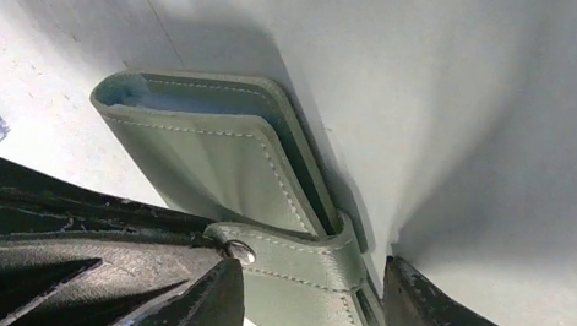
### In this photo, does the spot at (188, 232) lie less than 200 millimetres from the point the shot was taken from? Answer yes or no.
Yes.

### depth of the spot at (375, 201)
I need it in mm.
131 millimetres.

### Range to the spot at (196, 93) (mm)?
142 millimetres.

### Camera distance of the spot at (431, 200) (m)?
0.117 metres.

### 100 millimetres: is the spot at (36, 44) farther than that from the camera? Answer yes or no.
Yes.

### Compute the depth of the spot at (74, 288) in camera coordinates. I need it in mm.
150 millimetres.

